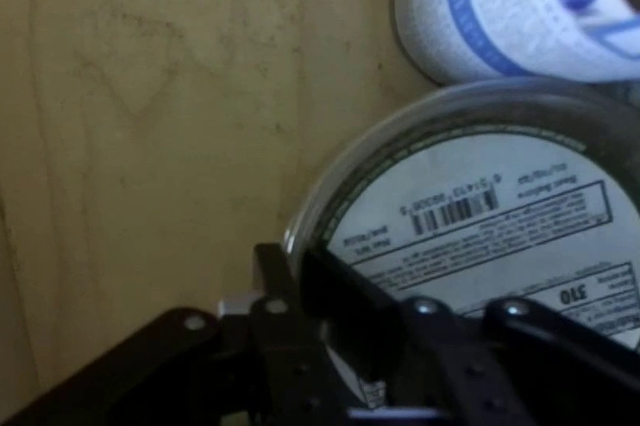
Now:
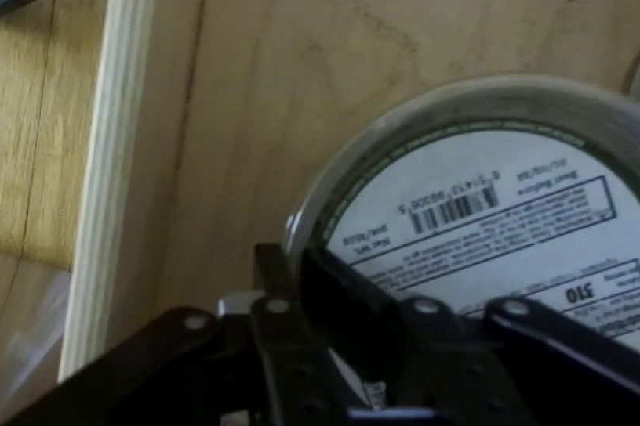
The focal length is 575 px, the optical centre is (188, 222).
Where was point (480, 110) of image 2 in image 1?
moved
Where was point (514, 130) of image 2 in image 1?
moved
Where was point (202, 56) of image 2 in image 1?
out of view
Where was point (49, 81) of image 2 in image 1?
out of view
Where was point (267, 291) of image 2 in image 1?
on the gripper
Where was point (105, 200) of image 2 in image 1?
out of view
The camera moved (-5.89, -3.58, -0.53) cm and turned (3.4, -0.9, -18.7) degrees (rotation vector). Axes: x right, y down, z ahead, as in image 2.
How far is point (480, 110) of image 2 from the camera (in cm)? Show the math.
In image 1: it moved, so can't triangulate
Estimated depth ≈ 15.0 cm
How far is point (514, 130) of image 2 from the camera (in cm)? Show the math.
In image 1: it moved, so can't triangulate
Estimated depth ≈ 15.2 cm
